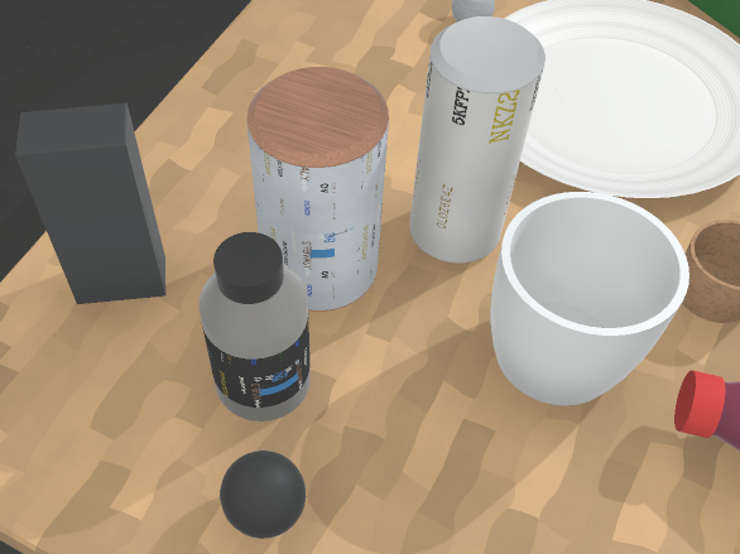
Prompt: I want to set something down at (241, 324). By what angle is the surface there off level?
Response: 59 deg

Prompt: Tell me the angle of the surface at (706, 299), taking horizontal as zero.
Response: 85 deg

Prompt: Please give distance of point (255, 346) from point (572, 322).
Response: 13.9 centimetres

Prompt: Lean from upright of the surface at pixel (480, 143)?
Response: 0 deg

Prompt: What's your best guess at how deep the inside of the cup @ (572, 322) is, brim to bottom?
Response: 7.6 centimetres

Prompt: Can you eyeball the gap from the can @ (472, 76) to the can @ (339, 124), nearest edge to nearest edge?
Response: 2.4 centimetres

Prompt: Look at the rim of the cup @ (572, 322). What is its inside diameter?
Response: 7.5 centimetres

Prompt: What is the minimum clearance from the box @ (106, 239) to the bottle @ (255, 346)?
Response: 5.3 centimetres

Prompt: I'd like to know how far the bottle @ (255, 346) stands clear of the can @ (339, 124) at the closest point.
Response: 2.1 centimetres

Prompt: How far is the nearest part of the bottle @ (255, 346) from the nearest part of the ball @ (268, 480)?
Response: 2.8 centimetres

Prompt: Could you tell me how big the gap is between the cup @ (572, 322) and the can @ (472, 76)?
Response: 2.8 centimetres

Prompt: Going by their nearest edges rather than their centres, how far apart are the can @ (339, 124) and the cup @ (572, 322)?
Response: 6.4 centimetres

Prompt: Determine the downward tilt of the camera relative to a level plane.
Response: 53 deg

